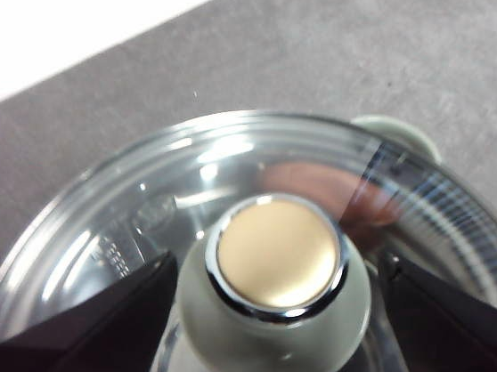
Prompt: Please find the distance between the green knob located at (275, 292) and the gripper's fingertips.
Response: 1 cm

